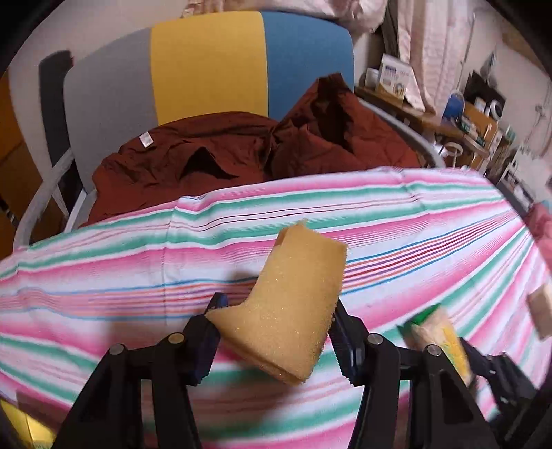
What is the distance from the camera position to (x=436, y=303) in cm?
17.1

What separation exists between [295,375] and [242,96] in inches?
29.16

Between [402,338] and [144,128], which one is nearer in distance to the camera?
[402,338]

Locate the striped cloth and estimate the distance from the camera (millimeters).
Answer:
(121,269), 174 millimeters

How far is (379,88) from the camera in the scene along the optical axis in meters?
0.780

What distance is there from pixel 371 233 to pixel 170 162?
0.516 meters

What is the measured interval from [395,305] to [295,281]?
0.437 ft

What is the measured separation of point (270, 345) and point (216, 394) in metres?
0.088

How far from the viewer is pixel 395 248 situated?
0.212m

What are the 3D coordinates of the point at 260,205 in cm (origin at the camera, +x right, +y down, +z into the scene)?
(-1.5, -4.1, 23.9)

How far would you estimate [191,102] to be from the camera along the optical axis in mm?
535

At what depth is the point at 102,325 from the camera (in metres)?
0.137

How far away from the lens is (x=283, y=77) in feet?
1.850

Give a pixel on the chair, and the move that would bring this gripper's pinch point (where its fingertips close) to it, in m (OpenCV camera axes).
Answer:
(207, 66), offset (-0.209, -0.585, 0.339)

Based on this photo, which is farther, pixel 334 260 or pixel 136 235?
pixel 136 235

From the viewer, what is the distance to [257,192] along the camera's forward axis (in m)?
0.255

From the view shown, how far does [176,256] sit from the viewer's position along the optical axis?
186mm

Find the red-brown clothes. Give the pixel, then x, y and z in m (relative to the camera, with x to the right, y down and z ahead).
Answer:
(221, 155), at (-0.153, -0.247, 0.566)

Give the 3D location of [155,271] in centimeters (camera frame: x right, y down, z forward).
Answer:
(-11.2, 2.8, 17.5)

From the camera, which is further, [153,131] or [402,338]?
[153,131]
